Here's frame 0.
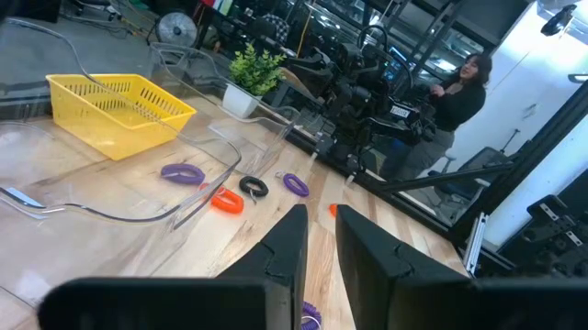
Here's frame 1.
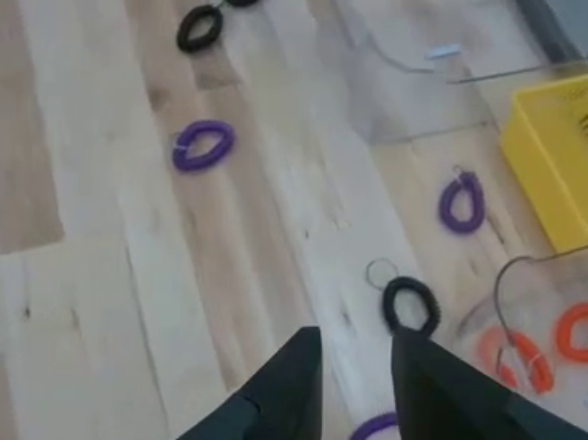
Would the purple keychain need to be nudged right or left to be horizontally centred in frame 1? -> right
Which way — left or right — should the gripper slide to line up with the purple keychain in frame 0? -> left
